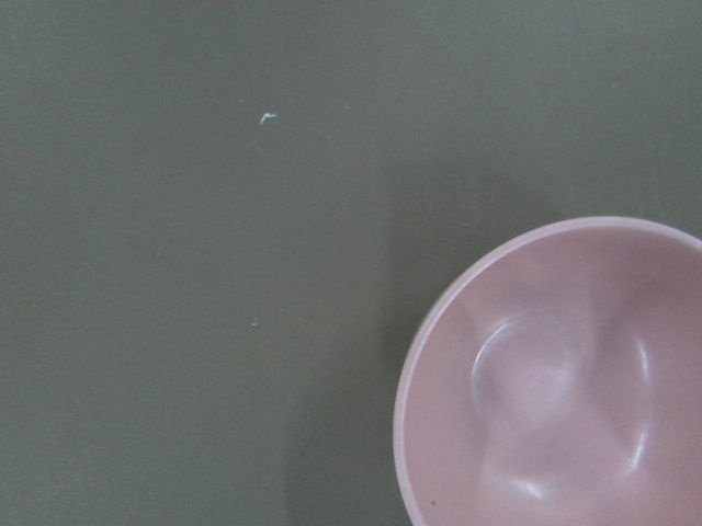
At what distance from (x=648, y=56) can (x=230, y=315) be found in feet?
0.682

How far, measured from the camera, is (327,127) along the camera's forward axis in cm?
20.9

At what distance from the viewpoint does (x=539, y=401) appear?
0.208 meters

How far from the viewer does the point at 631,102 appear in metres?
0.217

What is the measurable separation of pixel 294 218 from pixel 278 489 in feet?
0.369

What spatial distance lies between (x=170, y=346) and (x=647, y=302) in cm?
18.9

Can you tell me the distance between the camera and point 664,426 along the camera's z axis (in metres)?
0.200

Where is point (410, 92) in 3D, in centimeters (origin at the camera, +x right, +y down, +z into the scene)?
(2.4, -7.2, 21.1)

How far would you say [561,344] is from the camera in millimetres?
210

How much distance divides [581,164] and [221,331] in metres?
0.166

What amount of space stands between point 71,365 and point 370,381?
4.76 inches

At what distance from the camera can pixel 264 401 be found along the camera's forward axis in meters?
0.211

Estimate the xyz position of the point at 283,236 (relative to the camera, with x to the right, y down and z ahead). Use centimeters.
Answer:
(-2.8, -1.2, 20.9)

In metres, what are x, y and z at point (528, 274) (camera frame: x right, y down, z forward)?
(0.068, 0.003, 0.196)

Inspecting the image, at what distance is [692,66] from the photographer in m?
0.218

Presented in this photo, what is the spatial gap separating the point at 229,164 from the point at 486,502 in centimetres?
17.0

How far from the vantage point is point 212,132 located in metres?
0.206

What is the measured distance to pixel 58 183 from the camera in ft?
0.666
